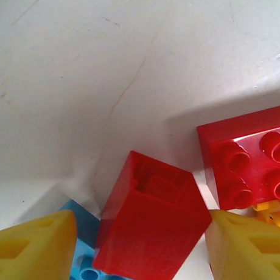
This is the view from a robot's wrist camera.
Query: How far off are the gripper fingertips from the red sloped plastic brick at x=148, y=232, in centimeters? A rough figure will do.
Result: 1
